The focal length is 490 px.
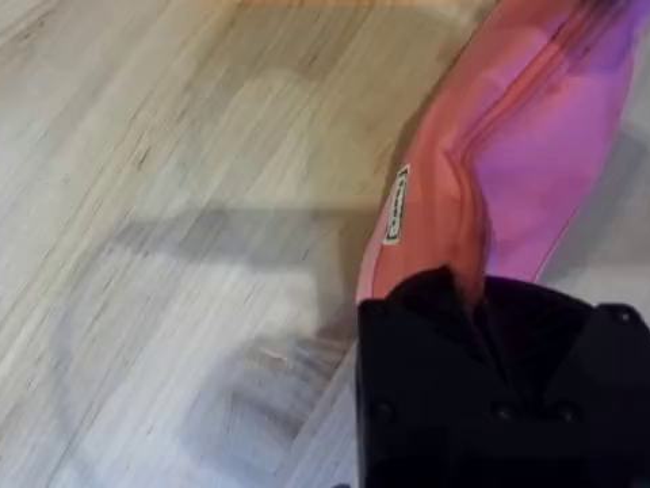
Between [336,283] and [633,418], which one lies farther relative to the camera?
[336,283]

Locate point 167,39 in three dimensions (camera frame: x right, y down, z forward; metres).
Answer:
(-0.085, -0.110, 0.272)

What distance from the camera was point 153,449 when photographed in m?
0.253

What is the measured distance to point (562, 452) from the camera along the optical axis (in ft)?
0.290

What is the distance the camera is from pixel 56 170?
26.3 centimetres

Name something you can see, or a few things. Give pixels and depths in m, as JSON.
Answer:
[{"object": "bag", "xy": [513, 149], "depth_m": 0.216}]

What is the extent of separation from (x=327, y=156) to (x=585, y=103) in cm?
12.9

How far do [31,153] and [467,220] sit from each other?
0.729 ft

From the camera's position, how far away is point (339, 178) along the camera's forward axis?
271 mm

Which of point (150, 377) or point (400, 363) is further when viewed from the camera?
point (150, 377)

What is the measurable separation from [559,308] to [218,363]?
177mm

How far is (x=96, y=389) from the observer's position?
10.00 inches

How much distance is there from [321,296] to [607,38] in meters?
0.180

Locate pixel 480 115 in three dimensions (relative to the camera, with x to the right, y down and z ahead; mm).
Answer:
(66, -54, 206)

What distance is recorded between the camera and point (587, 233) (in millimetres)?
277

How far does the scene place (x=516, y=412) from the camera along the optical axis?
0.331 ft

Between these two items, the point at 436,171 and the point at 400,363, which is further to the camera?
the point at 436,171

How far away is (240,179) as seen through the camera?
0.268 m
